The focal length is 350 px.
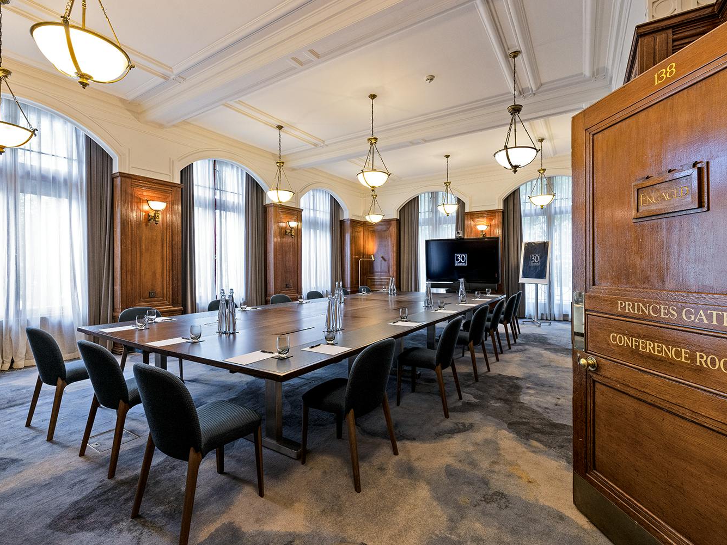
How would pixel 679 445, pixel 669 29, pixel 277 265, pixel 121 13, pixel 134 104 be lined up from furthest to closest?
pixel 277 265
pixel 134 104
pixel 121 13
pixel 669 29
pixel 679 445

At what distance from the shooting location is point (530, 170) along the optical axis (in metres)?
7.87

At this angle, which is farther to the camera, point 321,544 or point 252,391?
point 252,391

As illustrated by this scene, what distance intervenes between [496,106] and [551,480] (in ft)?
15.4

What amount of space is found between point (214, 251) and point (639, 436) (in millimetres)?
6539

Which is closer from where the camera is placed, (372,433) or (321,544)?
(321,544)

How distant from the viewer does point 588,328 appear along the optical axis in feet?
5.50

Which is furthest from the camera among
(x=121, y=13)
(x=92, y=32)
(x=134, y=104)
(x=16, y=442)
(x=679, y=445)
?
(x=134, y=104)

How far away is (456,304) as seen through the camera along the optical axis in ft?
15.6

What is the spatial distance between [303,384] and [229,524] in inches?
84.0

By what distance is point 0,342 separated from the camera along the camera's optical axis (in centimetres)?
441

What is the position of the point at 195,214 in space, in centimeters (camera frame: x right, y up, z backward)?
(-296, 102, -633)

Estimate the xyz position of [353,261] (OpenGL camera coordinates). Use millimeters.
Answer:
(-261, 300, -9806)

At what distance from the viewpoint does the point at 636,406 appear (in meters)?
1.45

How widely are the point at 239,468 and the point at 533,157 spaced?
4313mm

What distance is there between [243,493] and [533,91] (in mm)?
5238

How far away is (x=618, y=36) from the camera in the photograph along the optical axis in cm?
331

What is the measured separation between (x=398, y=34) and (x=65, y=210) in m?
4.80

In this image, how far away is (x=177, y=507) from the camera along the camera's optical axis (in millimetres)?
1863

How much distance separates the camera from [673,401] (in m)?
1.29

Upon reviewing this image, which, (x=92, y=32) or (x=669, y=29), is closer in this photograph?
(x=669, y=29)

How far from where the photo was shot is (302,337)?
2.62m

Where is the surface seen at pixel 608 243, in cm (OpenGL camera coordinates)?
(113, 13, -161)
